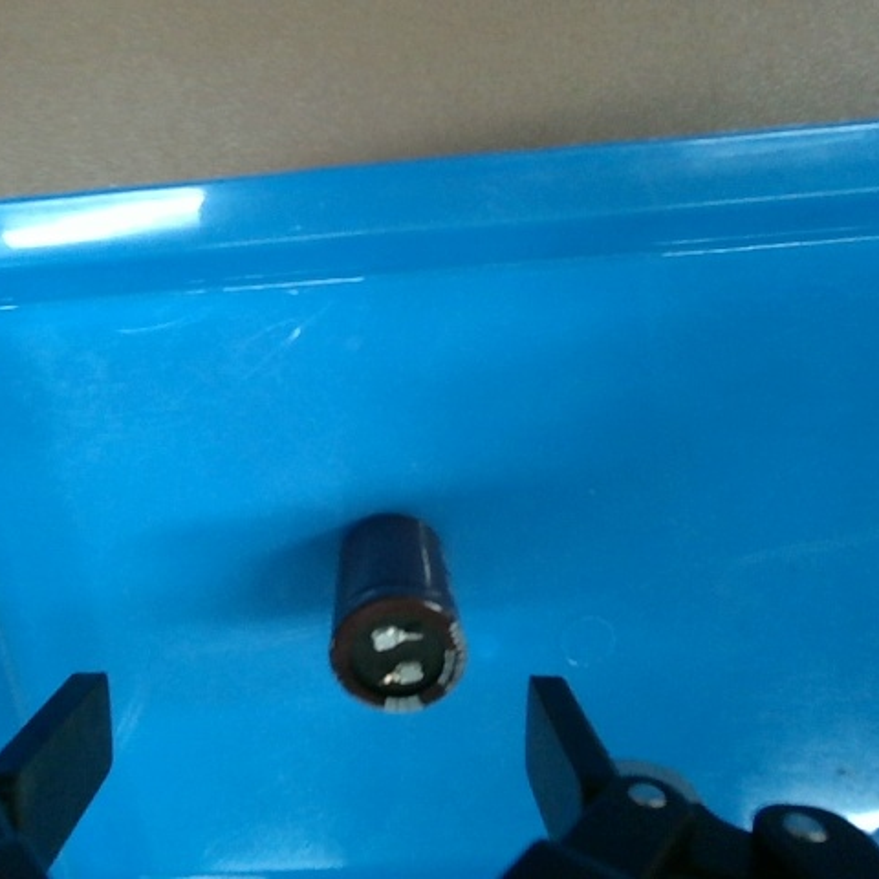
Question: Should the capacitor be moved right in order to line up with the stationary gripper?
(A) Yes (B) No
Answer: B

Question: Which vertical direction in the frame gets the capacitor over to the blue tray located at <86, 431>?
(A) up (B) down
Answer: A

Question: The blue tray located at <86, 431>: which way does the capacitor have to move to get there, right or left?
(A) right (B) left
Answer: B

